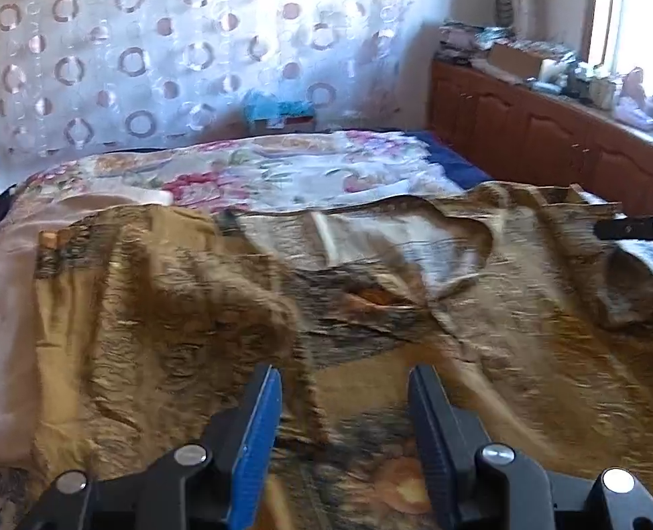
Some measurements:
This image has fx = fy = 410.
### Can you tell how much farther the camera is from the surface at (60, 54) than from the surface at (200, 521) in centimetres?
135.9

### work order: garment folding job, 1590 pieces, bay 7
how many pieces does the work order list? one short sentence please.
the work order lists 1590 pieces.

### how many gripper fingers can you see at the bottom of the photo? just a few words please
two gripper fingers

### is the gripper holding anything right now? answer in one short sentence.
no, its jaws are open with nothing gripped between them.

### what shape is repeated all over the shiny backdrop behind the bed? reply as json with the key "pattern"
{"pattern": "circles"}

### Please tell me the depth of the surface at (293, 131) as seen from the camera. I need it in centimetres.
178.5

